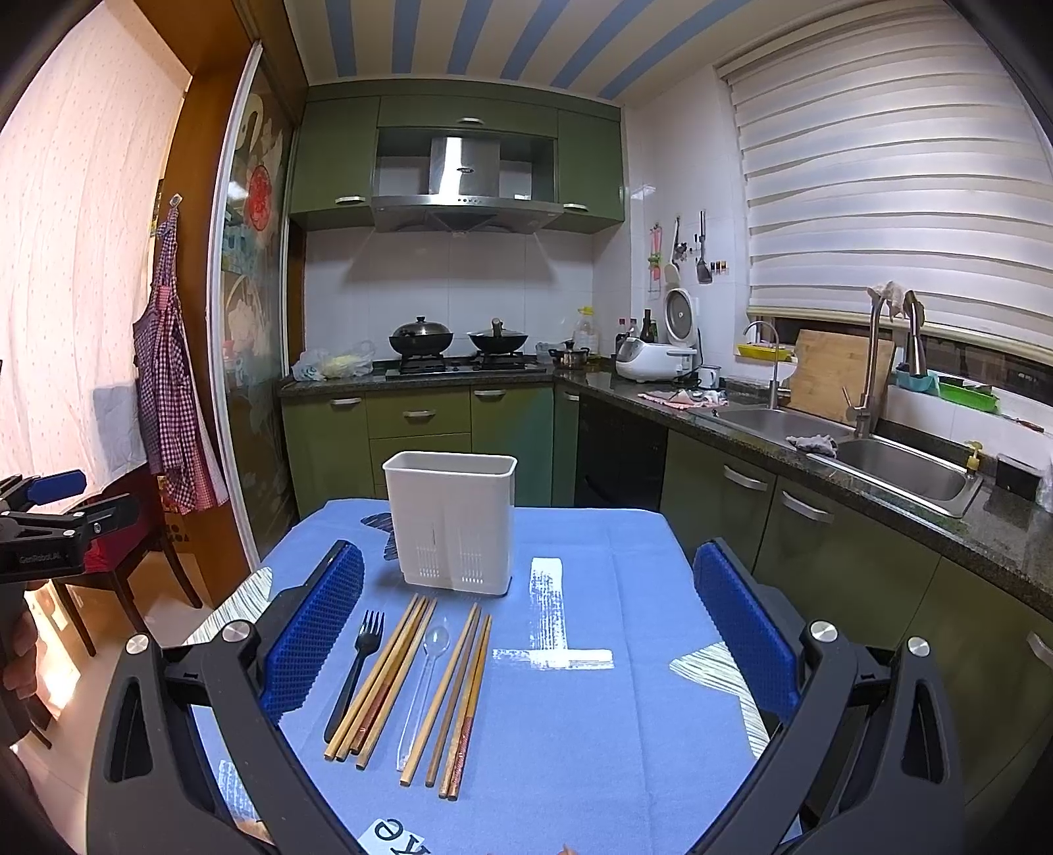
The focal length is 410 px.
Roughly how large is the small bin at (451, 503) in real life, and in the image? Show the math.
True size ≈ 16.5 cm
Opposite edges: (442, 587), (450, 452)
Size in the image = √((450 − 442)² + (587 − 452)²) = 135 px
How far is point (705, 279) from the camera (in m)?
1.583
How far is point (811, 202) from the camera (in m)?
1.017
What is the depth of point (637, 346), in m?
1.581
